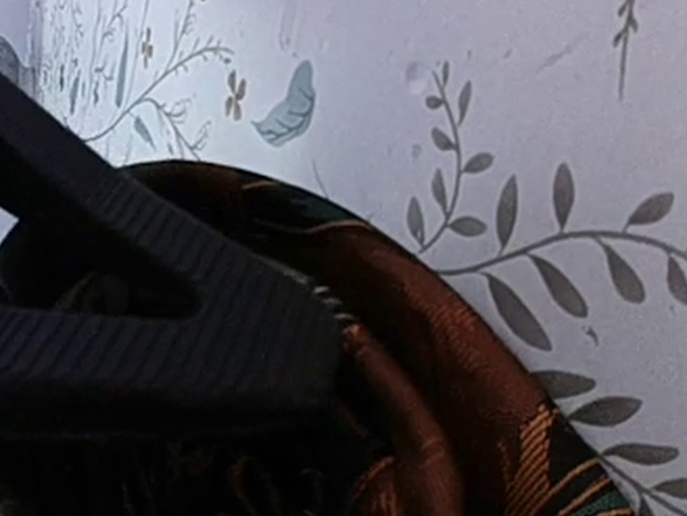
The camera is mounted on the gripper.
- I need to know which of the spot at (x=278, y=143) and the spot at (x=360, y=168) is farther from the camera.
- The spot at (x=278, y=143)
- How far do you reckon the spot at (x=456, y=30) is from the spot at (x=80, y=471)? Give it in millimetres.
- 78 millimetres
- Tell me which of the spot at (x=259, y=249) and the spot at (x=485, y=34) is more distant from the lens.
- The spot at (x=259, y=249)
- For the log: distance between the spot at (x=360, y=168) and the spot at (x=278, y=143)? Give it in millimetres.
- 32 millimetres
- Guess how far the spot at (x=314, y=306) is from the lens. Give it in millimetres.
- 78 millimetres
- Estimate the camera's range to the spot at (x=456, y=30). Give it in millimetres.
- 96 millimetres
